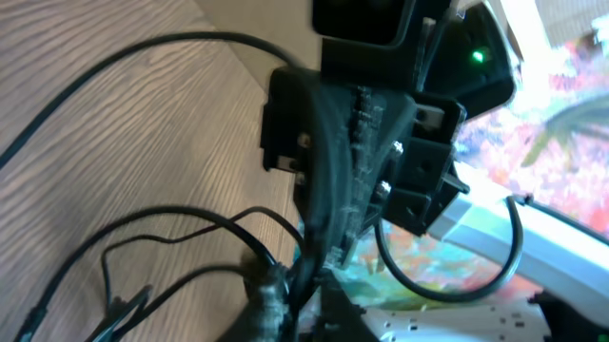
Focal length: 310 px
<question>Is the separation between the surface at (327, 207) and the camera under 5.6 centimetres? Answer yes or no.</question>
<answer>no</answer>
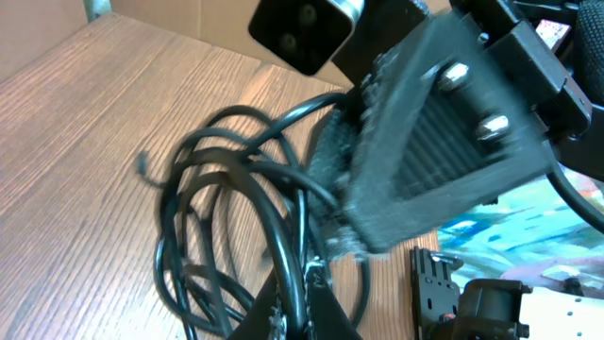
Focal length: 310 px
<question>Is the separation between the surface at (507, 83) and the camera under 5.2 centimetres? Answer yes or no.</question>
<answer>no</answer>
